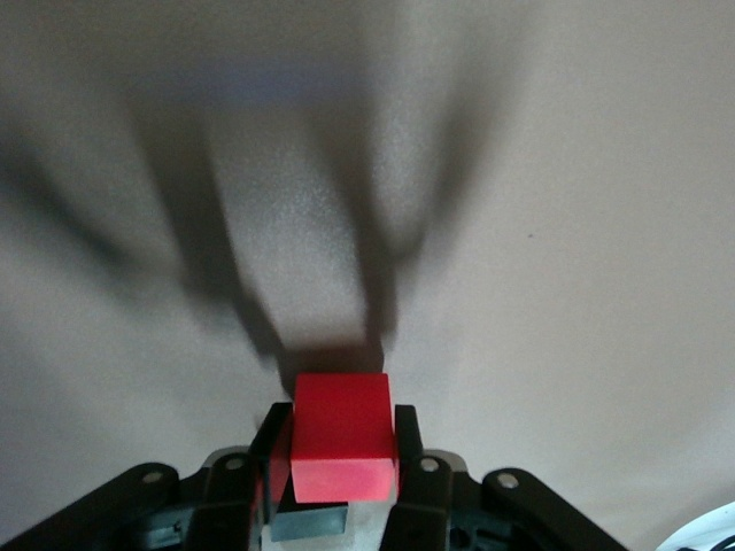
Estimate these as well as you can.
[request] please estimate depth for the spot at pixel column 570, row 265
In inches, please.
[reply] About 5.7 in.
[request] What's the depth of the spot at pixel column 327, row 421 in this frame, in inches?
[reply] About 5.8 in.
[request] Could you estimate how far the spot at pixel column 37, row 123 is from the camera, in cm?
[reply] About 9.2 cm.
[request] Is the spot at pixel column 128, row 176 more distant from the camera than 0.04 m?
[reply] Yes.
